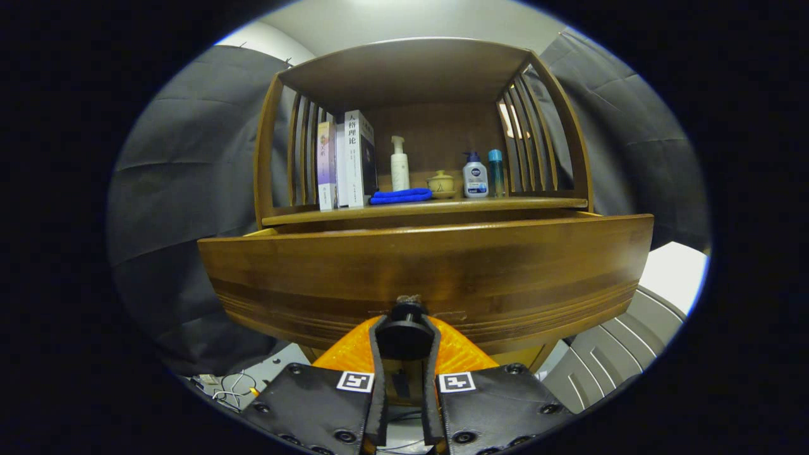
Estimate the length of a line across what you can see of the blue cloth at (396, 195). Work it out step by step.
Real size ≈ 13.4 cm
Edges: (370, 198), (432, 193)
Size in pixels = √((432 - 370)² + (198 - 193)²) = 62 px
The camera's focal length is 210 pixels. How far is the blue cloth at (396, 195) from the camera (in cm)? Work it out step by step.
Depth = focal length · real size / size in pixels = 210 · 13.4 / 62 = 45.4 cm
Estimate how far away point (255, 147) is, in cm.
25.0
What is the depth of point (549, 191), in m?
0.332
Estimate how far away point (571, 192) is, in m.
0.257
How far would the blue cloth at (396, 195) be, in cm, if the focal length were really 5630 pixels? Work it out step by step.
Depth = focal length · real size / size in pixels = 5630 · 13.4 / 62 = 1216.8 cm
